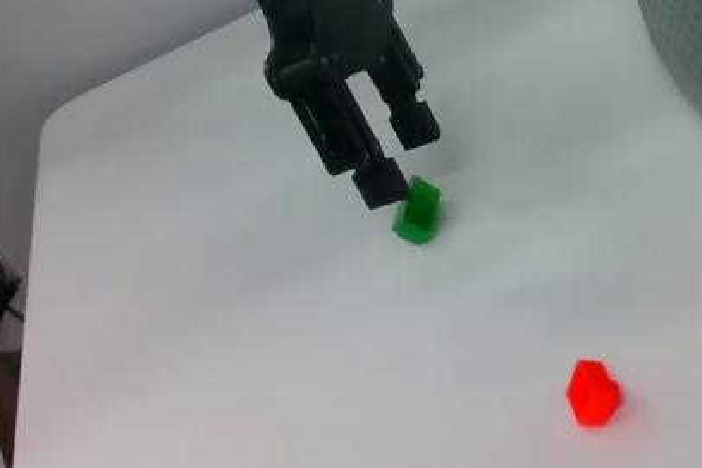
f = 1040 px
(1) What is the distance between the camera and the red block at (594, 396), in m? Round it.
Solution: The camera is 0.36 m from the red block at (594, 396).
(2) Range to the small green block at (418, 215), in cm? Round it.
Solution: I'd estimate 49 cm.
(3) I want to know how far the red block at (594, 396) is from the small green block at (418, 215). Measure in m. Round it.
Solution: 0.15 m or so.
